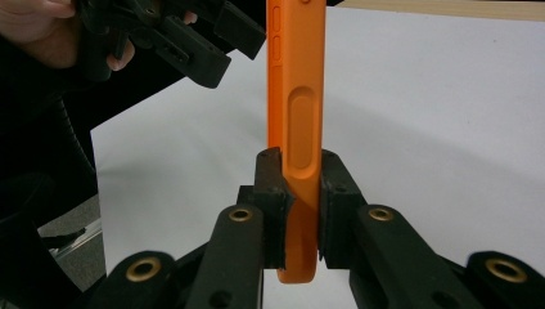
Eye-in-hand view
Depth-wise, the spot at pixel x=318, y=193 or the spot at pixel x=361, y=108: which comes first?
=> The spot at pixel x=318, y=193.
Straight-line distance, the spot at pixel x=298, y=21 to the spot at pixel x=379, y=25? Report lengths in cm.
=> Roughly 41.1 cm.
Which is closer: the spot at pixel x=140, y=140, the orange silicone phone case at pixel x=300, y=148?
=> The orange silicone phone case at pixel x=300, y=148.
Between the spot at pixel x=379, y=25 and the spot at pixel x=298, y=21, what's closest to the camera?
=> The spot at pixel x=298, y=21.
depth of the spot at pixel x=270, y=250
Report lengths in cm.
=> Roughly 8.0 cm.
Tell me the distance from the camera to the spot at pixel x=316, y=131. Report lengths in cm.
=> Roughly 8.5 cm.
